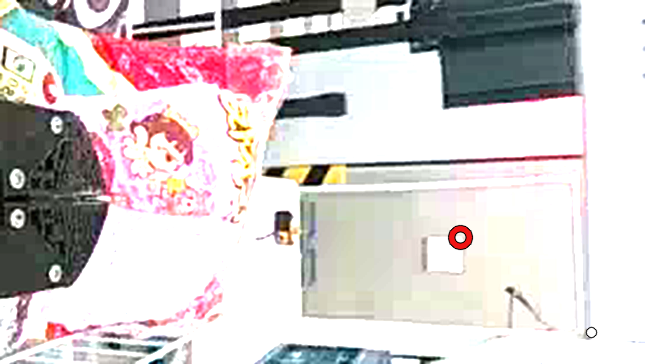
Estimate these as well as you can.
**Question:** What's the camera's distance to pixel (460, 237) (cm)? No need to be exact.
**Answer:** 191cm.

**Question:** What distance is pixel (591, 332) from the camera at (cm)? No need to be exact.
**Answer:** Roughly 32cm from the viewpoint.

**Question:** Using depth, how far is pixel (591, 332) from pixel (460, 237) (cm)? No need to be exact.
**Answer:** Best guess: 163cm.

